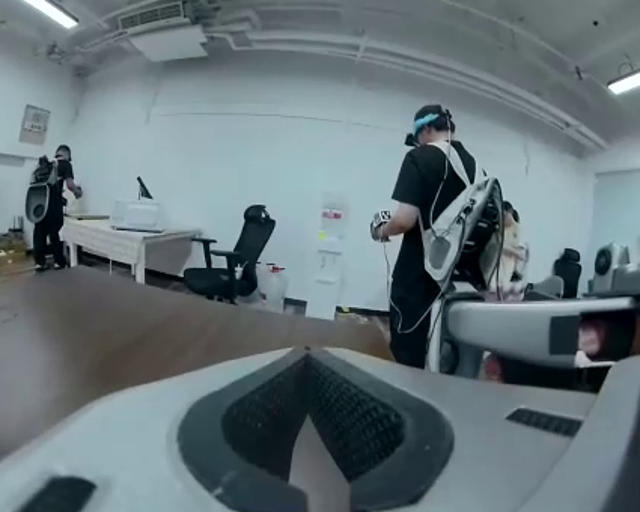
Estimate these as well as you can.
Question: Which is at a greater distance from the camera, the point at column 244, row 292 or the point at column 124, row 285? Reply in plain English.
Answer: In terms of distance to the camera, between the point at column 244, row 292 and the point at column 124, row 285 the larger belongs to the point at column 244, row 292.

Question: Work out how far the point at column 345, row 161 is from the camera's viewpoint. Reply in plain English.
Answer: From the lens, the point at column 345, row 161 is about 7.4 feet away.

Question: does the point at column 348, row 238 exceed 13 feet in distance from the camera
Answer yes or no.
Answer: no

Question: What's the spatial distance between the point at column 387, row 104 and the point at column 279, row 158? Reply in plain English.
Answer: The segment joining the point at column 387, row 104 and the point at column 279, row 158 has a length of 4.4 feet.

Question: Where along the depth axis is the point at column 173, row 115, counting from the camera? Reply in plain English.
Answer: The point at column 173, row 115 appears at a camera distance of 6.9 feet.

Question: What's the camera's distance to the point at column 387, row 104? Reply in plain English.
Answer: The point at column 387, row 104 sits 7.1 feet from the camera.

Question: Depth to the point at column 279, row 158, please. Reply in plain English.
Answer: The point at column 279, row 158 is at a depth of 7.3 feet.

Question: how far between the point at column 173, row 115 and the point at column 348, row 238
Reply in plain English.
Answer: Taking depth into account, the point at column 173, row 115 and the point at column 348, row 238 are 8.2 feet apart.

